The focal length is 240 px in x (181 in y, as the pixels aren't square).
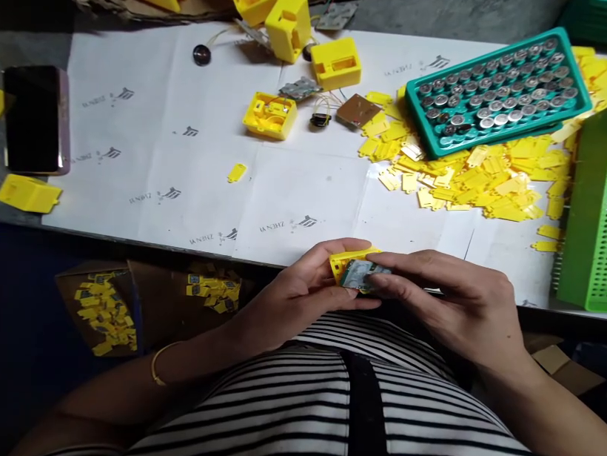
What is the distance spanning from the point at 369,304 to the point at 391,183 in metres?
0.164

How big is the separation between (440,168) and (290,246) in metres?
0.190

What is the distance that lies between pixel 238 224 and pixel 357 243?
151mm

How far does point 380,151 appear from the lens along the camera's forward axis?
25.4 centimetres

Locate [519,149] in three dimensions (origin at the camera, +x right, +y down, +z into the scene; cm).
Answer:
(21.1, -10.0, 22.7)

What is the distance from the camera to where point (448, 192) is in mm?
242

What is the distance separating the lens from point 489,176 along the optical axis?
22.8cm

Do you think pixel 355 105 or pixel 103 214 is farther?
pixel 103 214

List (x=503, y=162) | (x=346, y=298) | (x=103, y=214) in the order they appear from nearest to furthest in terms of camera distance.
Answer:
(x=346, y=298) < (x=503, y=162) < (x=103, y=214)

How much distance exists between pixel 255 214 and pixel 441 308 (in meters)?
0.218

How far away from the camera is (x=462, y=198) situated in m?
0.239

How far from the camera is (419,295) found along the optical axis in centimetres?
15.2

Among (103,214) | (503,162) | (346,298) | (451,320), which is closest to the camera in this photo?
(451,320)

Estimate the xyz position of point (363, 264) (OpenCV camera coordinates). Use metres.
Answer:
(0.044, 0.035, 0.169)

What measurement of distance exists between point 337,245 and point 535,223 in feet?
0.707

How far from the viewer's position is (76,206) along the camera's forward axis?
32.3cm

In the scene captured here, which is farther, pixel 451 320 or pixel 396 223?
pixel 396 223

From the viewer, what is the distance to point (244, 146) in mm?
287

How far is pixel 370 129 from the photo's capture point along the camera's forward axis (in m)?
0.260

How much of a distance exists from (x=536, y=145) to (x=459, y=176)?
0.082 metres

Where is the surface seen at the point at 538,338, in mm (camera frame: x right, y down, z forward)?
(764, 474, 683)

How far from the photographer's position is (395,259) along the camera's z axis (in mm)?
157
